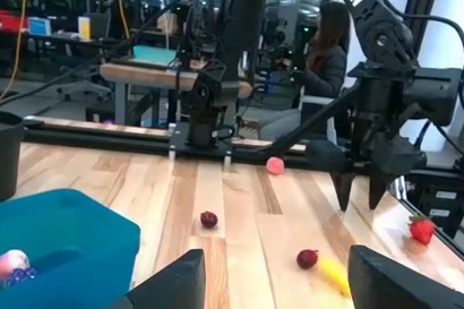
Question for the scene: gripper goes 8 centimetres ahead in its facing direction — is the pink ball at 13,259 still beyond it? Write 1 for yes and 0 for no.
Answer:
1
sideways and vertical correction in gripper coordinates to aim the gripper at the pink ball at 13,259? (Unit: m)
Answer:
left: 0.215, down: 0.106
